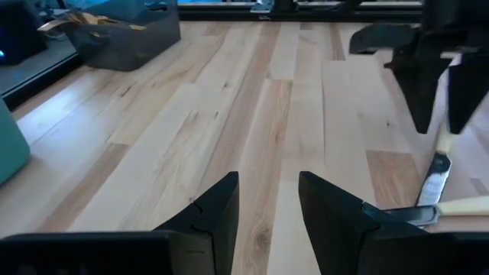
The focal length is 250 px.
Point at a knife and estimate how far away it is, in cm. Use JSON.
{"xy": [422, 216], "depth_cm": 20.3}
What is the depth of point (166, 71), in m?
0.433
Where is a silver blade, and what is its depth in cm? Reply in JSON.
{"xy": [433, 186], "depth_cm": 22.7}
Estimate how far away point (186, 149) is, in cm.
28.2
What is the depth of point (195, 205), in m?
0.073
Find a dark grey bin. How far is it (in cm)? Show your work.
Position in the image: (116, 48)
Endpoints: (67, 35), (179, 35)
Apparent span = 179 − 67 = 112 px
Actual span ≈ 20.2 cm
Depth = focal length × actual span ÷ apparent span = 250 × 20.2 ÷ 112 = 45.1 cm
